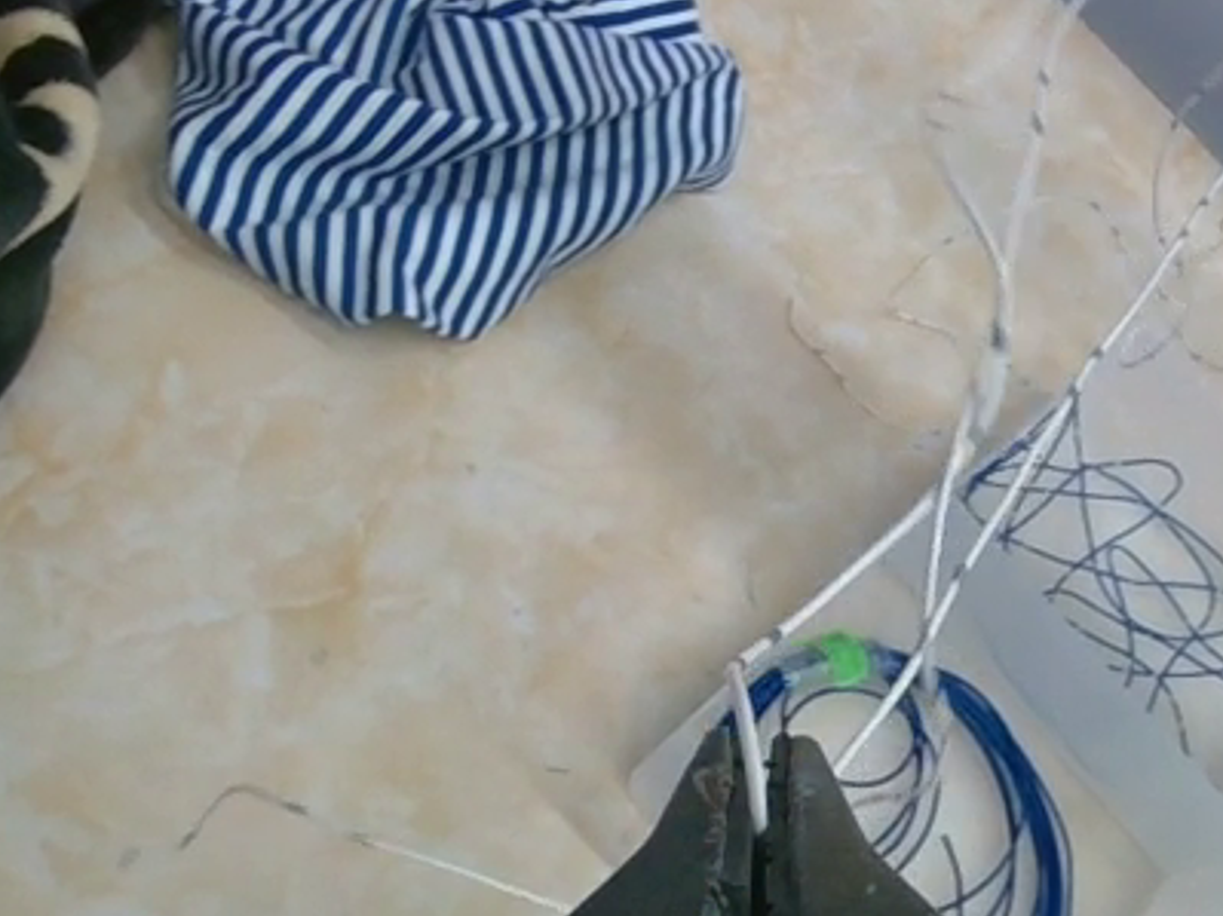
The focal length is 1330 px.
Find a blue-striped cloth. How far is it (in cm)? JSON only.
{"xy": [458, 90], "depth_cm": 47.4}
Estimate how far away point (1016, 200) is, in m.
0.623
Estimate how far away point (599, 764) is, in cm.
43.5
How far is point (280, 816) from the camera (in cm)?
38.8
